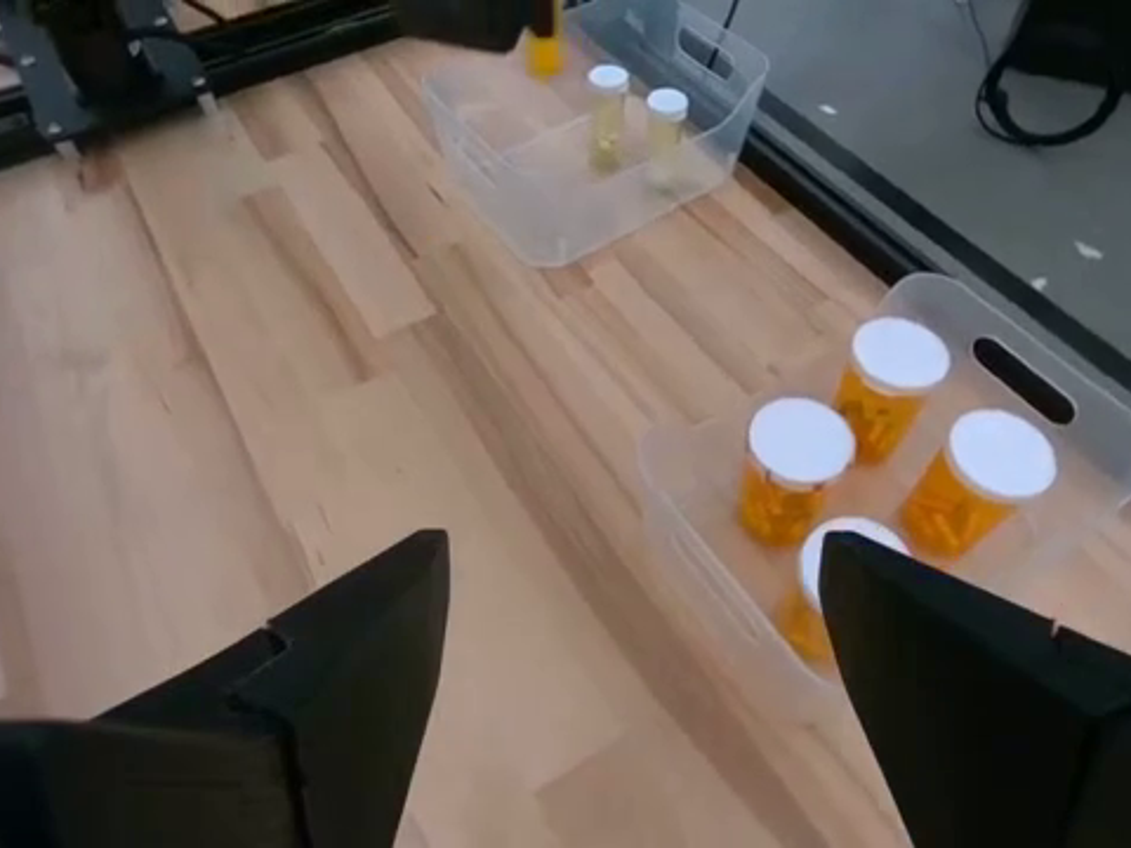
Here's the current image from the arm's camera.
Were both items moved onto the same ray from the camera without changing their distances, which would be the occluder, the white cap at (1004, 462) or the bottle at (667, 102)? The white cap.
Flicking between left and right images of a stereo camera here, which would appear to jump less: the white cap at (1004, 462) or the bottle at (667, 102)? The bottle.
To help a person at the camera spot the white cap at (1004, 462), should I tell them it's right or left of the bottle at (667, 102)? Right.
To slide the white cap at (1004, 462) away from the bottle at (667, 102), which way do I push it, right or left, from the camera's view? Right.
